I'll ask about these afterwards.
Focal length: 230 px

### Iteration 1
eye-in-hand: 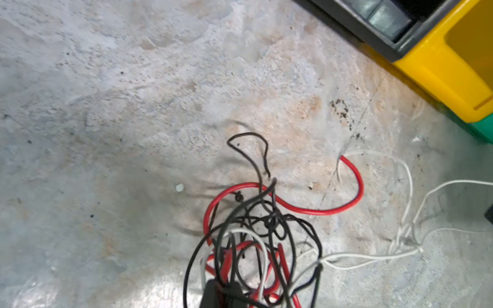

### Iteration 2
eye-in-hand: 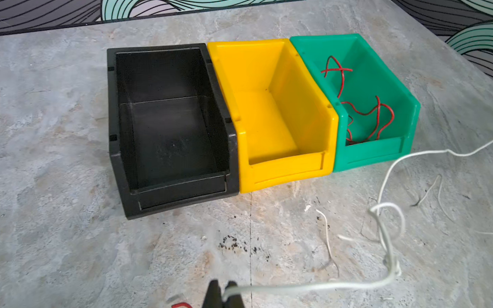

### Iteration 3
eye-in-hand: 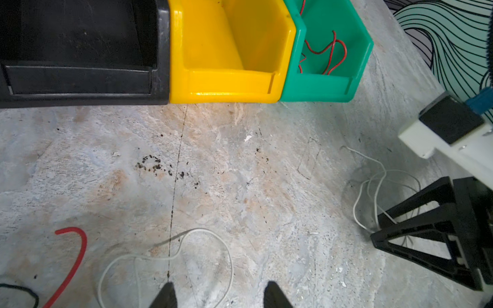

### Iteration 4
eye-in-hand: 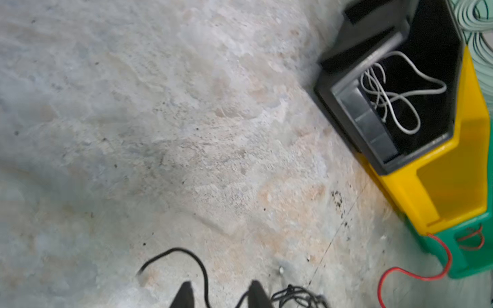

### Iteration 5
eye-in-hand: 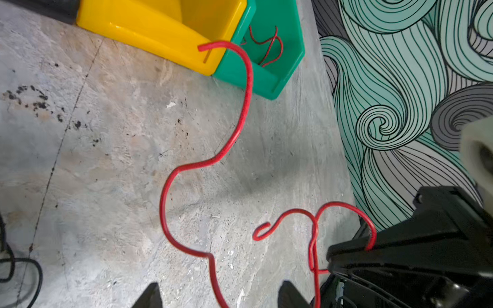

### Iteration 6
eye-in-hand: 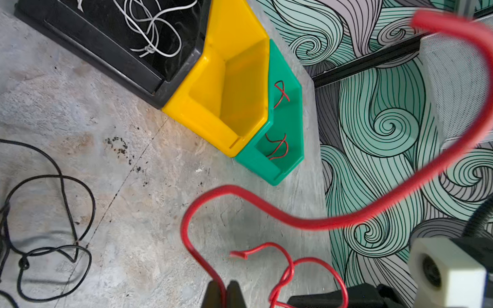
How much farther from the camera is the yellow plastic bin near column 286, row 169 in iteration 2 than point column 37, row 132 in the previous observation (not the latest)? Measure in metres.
0.140m
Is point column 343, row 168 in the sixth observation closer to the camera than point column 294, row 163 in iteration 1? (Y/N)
N
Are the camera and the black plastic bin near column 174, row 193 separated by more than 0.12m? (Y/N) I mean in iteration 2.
Y
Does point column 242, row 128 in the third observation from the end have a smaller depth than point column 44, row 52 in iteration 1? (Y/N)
N
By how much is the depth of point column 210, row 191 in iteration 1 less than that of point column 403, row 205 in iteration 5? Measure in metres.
0.504m
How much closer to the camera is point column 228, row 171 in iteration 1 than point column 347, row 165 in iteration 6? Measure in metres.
0.623m
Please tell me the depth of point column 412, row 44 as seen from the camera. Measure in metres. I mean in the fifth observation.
Approximately 0.608m
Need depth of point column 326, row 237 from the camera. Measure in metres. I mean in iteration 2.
Approximately 0.281m
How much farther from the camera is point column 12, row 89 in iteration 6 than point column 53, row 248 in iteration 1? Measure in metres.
0.041m
